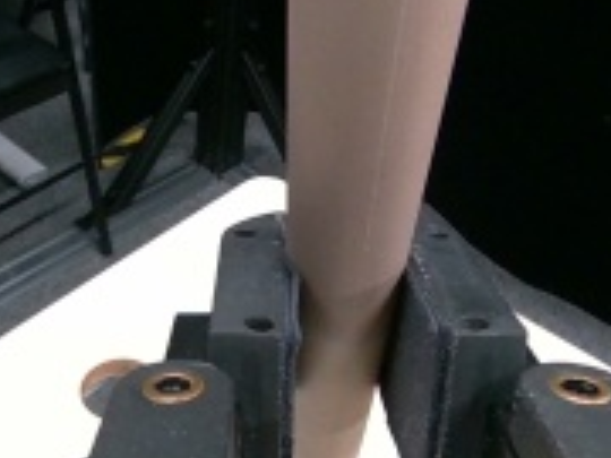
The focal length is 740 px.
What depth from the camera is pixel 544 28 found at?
115.8cm

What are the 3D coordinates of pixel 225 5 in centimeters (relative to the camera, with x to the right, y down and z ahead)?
(-15.2, -42.3, 141.8)

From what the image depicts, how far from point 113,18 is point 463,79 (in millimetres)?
642

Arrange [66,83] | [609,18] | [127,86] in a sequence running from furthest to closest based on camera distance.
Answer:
[127,86] > [66,83] > [609,18]

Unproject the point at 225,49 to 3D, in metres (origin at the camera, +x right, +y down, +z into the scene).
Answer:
(-0.160, -0.356, 1.486)

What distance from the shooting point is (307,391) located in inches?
4.25

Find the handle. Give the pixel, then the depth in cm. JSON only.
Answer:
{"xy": [364, 195], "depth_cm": 8.5}

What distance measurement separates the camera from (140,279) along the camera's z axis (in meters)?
0.528

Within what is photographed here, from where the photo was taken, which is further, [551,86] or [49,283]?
[49,283]

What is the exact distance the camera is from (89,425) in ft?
1.405

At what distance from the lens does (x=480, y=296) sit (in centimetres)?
9.0

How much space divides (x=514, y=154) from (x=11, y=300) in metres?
0.927

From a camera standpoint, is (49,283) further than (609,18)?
Yes

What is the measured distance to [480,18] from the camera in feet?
4.014

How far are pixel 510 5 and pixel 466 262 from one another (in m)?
1.175

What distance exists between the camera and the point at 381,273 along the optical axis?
9.4cm

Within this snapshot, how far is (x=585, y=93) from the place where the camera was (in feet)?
3.811

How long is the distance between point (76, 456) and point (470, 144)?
1.065 m
